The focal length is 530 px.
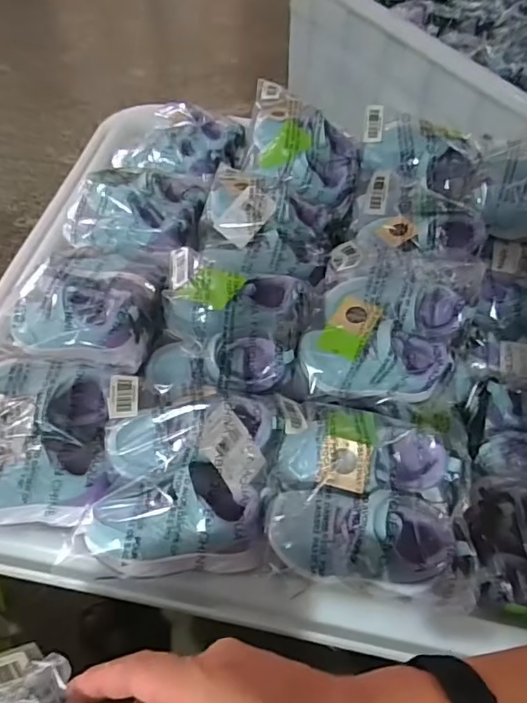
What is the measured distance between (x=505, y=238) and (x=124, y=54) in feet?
7.583

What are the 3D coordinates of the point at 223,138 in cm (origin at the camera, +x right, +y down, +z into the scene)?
(-6.0, -32.3, 80.8)

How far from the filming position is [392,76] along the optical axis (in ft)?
4.168

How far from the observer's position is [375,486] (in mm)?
472

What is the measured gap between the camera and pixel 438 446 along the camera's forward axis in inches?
19.41

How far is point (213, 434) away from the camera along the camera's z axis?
0.483m

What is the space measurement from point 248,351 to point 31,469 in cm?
24.6

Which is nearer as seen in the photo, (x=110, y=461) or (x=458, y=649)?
(x=458, y=649)

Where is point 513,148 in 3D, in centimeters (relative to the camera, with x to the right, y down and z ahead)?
(35.3, -28.6, 75.1)

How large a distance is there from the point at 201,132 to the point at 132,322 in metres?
0.385

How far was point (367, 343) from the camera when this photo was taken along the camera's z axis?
564mm

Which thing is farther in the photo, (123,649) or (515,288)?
(123,649)

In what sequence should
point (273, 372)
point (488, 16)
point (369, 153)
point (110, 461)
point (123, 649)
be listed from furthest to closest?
point (488, 16) → point (123, 649) → point (369, 153) → point (273, 372) → point (110, 461)

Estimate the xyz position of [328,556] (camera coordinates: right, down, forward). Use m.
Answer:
(0.055, 0.173, 0.450)

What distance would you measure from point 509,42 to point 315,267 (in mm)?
895

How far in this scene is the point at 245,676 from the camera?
0.255 m

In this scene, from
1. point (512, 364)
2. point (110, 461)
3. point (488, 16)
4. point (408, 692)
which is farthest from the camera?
point (488, 16)

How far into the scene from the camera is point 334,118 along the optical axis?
1462 mm

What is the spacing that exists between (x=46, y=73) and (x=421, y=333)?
238.2 centimetres

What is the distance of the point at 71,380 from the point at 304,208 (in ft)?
1.229

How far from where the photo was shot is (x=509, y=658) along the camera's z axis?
27.9 cm

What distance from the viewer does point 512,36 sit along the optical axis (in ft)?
3.862
